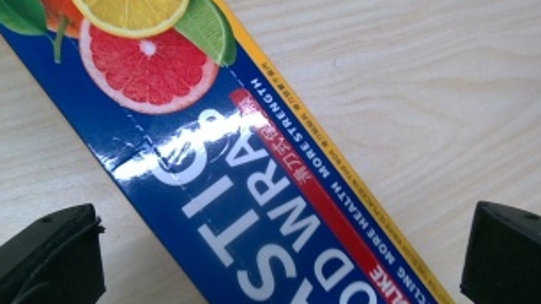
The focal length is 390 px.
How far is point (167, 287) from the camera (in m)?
0.137
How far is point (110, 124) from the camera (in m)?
0.089
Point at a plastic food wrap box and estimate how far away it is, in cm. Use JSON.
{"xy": [228, 170], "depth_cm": 9.4}
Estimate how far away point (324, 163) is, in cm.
9.9
